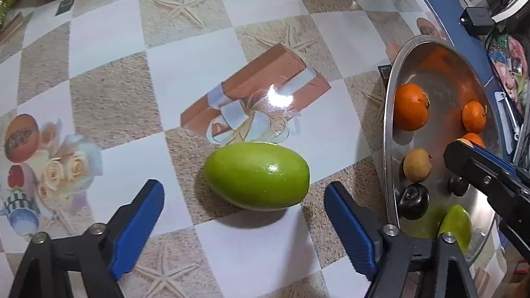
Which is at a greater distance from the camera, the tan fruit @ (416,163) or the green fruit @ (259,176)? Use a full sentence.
Of the tan fruit @ (416,163) and the green fruit @ (259,176), the more distant from the viewpoint is the tan fruit.
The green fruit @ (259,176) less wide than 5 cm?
Yes
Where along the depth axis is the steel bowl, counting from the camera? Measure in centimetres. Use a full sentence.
The distance from the camera to the steel bowl is 16.4 cm.
